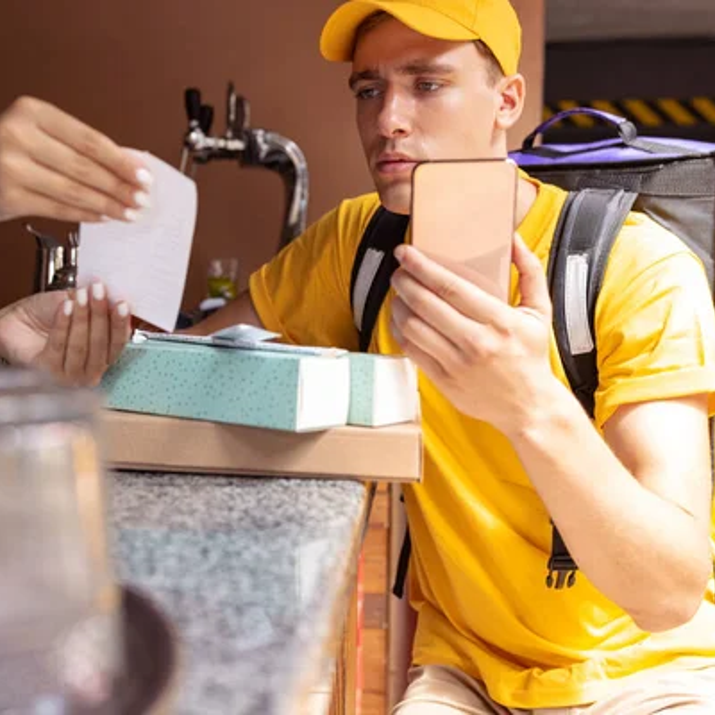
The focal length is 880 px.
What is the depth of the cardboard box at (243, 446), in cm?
85.5
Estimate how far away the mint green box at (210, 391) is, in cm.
86.9
